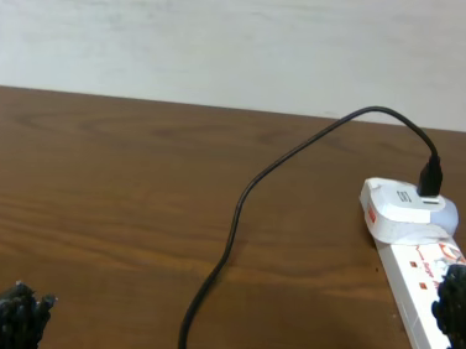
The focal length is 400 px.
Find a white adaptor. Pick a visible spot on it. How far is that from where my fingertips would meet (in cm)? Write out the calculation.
Where the fingertips would meet: at (224, 314), depth ≈ 9.5 cm
White adaptor: at (410, 222), depth ≈ 32.1 cm
Ahead = object depth - fingertip depth = 32.1 - 9.5 = 22.6 cm
Right of the fingertips ≈ 15.0 cm
Down from the fingertips ≈ 1.0 cm
Distance = √(ahead² + right² + down²) = √(22.6² + 15.0² + 1.0²) = 27.1 cm
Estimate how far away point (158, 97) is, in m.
0.627
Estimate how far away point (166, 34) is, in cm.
57.7
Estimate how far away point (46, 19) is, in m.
0.582
